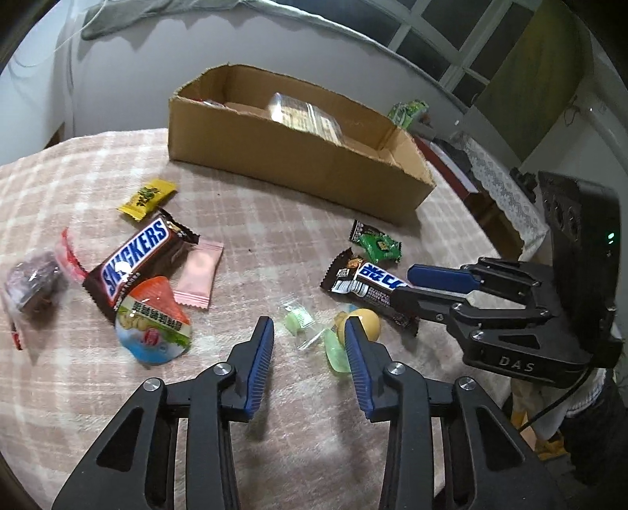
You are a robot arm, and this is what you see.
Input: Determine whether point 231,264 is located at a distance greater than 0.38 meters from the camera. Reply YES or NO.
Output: NO.
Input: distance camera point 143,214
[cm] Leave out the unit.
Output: 13.6
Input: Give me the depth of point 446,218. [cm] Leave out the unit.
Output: 31.9
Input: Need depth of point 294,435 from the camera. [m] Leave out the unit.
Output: 0.106
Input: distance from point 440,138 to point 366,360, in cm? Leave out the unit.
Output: 128.9
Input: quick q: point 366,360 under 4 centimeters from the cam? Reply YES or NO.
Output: NO.
